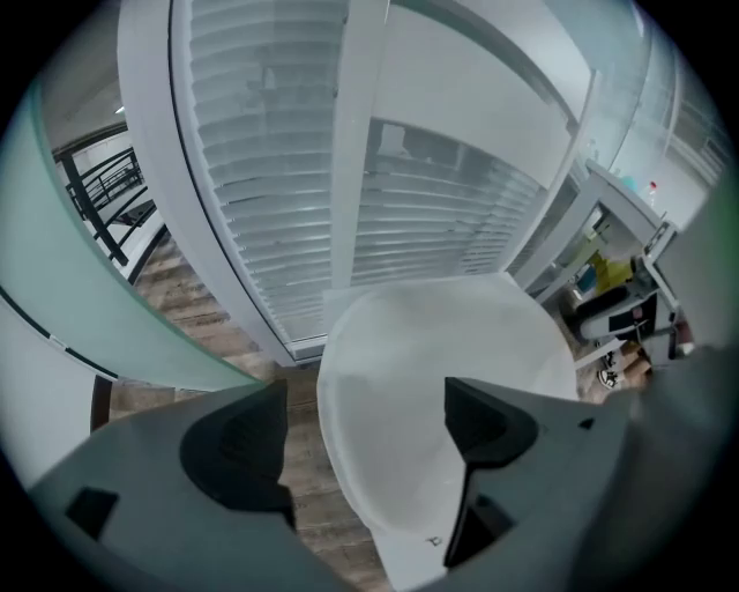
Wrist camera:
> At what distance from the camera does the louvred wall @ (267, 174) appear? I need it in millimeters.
155 mm
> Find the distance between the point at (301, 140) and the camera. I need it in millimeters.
141 mm
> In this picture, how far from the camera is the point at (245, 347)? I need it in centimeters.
60.8 cm
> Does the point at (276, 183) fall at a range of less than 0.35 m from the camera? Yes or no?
yes
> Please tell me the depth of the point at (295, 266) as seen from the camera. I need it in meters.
0.277 m
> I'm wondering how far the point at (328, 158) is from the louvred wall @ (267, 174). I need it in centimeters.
7.2 cm
